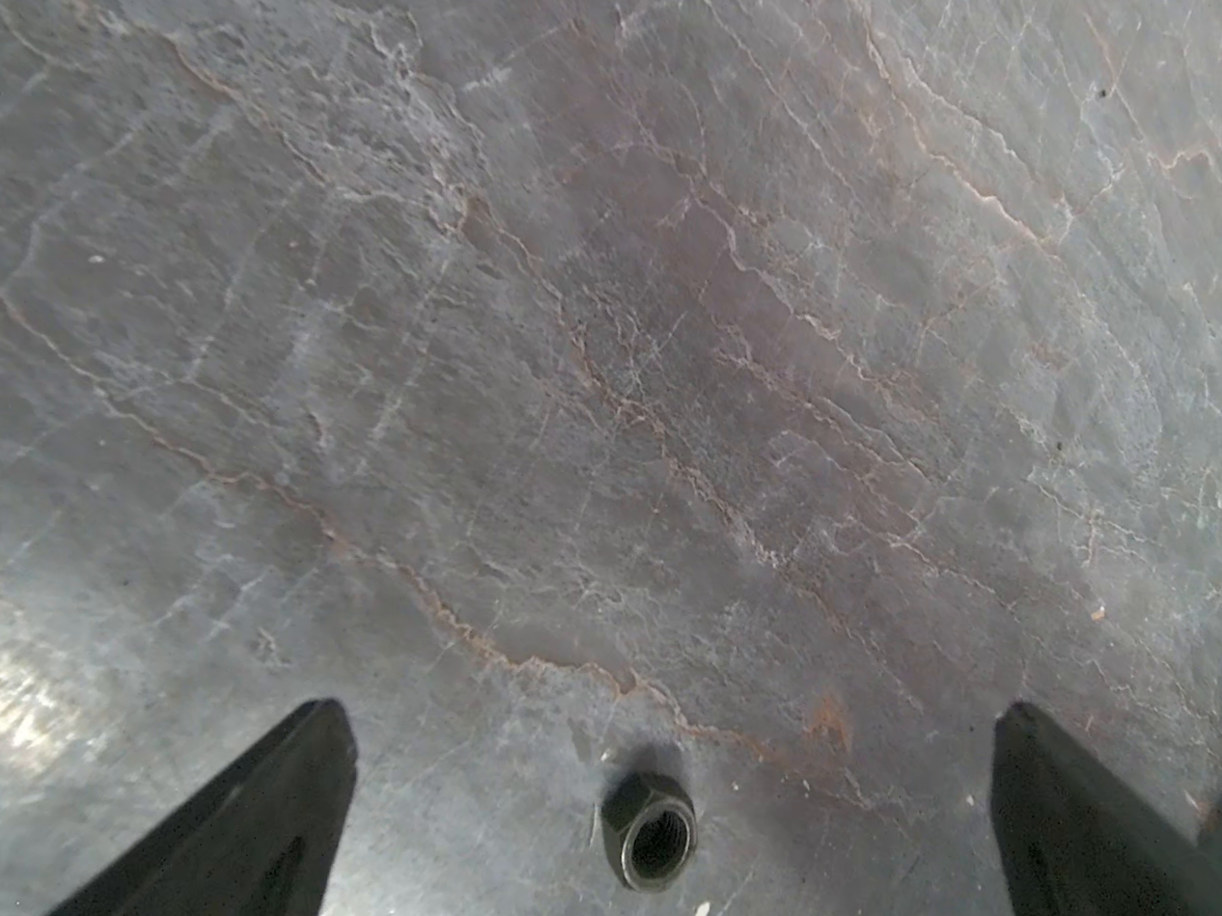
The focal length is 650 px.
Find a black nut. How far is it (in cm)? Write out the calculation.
Pixel: (648, 817)
Edge pixels: (602, 835), (695, 827)
Span in the image = sqrt((695 - 602)^2 + (835 - 827)^2) = 93 px
Actual span ≈ 2.3 cm
Distance from the camera = focal length * actual span / span in the image = 650 * 2.3 / 93 = 16.1 cm
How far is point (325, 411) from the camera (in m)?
0.135
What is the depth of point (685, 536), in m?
0.174
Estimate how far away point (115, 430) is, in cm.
11.9
